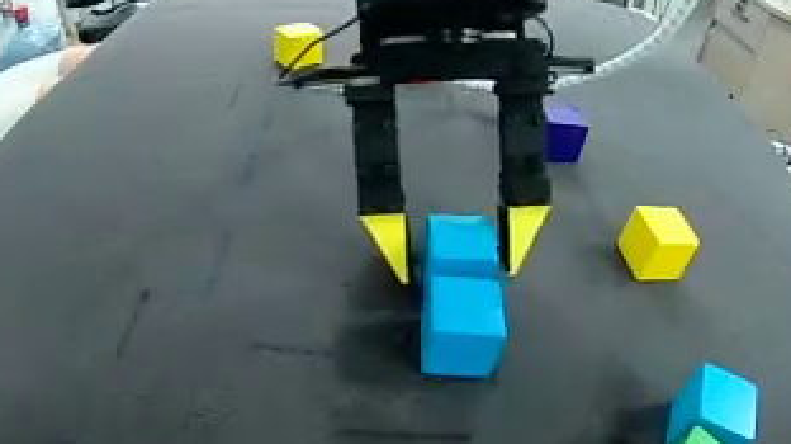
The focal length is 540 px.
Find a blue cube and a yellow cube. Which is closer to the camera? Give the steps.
Blue cube: pixel (460, 331), depth ≈ 20.3 cm
Yellow cube: pixel (657, 242), depth ≈ 24.7 cm
Depths: 20.3 < 24.7
Closer to the camera: blue cube
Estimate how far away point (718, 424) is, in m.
0.17
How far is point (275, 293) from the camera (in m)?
0.25
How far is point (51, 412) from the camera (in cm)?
19.5
